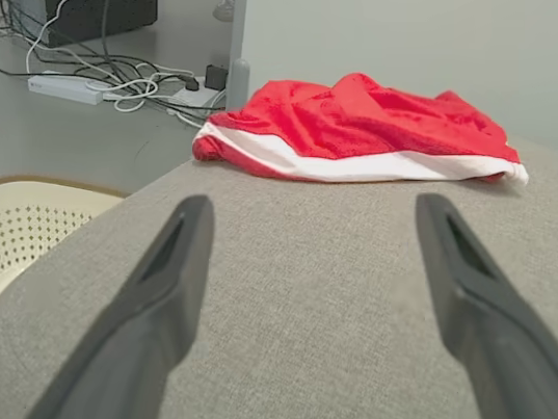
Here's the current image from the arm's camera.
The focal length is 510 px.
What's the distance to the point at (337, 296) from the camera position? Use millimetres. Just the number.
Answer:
290
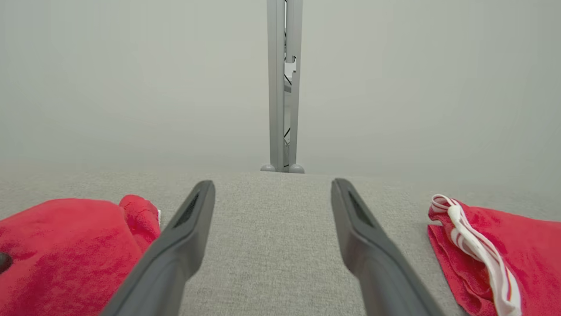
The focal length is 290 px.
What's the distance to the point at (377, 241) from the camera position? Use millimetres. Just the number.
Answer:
79
